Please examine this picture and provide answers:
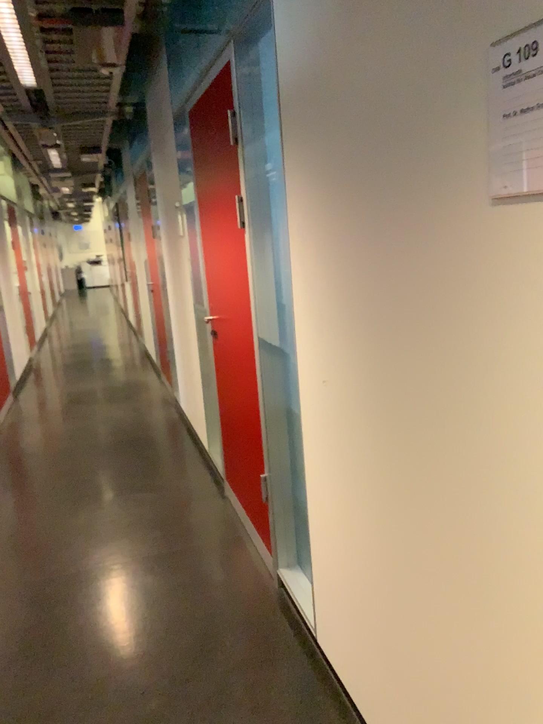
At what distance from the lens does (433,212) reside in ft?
3.50

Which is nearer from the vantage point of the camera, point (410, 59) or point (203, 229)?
point (410, 59)

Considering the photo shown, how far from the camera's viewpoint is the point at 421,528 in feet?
4.17

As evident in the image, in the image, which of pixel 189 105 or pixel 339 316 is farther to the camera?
pixel 189 105

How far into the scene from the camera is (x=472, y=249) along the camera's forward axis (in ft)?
3.17

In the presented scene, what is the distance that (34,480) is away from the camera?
3.94 m

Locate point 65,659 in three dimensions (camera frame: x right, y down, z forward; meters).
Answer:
(-0.75, 1.12, 2.21)

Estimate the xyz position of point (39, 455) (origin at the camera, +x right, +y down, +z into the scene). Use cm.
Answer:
(-168, 74, 441)

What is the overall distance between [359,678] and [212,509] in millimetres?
1702

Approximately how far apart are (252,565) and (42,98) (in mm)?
2547

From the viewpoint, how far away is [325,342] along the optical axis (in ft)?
5.52

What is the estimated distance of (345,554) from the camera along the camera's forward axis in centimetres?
173

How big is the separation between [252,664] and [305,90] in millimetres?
1852

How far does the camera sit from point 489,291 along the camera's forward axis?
93 cm

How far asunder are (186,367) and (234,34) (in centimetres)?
257

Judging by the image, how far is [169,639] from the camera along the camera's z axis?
2281 mm

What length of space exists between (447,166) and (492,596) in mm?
733

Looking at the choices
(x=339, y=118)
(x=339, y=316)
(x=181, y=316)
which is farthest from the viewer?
(x=181, y=316)

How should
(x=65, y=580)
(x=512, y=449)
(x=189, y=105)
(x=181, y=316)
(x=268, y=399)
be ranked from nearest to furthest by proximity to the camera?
(x=512, y=449) → (x=268, y=399) → (x=65, y=580) → (x=189, y=105) → (x=181, y=316)

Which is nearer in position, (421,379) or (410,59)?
(410,59)

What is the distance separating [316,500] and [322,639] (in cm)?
50

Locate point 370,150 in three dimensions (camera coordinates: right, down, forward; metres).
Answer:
(0.21, -0.43, 1.26)

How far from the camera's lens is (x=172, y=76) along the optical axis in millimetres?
3605
